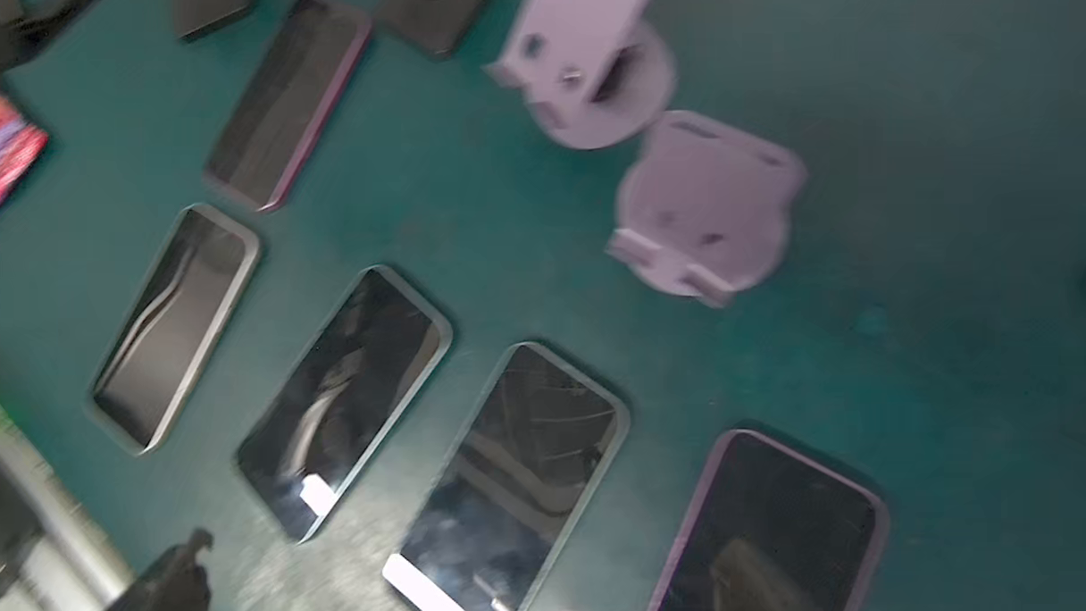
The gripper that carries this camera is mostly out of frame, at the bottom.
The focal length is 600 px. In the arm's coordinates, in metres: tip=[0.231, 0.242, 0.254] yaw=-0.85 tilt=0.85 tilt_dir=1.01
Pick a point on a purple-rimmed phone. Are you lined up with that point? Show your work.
Purple-rimmed phone: pixel (770, 515)
Going straight down, the gripper lands at: (595, 495)
Gap right in the picture ≈ 0.079 m
Gap up in the picture ≈ -0.007 m
Picture right, in the arm's axes = (cos(yaw), sin(yaw)) = (cos(-0.85), sin(-0.85)) = (0.660, -0.751)
Picture up, in the arm's axes = (-sin(yaw), cos(yaw)) = (0.751, 0.660)
Move = gap right · picture right + gap up · picture up = 0.079 · (0.660, -0.751) + (-0.007) · (0.751, 0.660) = (0.047, -0.064) m
Target = tip + move = (0.231, 0.242) + (0.047, -0.064) = (0.278, 0.178) m
Distance to move = √(0.047² + (-0.064)²) = 0.079 m
Lined up (within 0.02 m)? 0.079 ≥ 0.02, so no
